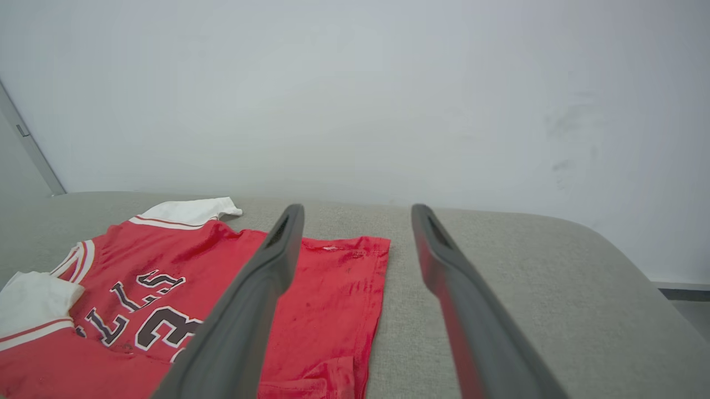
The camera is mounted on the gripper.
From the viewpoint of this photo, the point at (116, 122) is 69.0 cm away.
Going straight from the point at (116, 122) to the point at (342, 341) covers 82.7 cm.
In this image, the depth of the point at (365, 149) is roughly 61.4 cm.
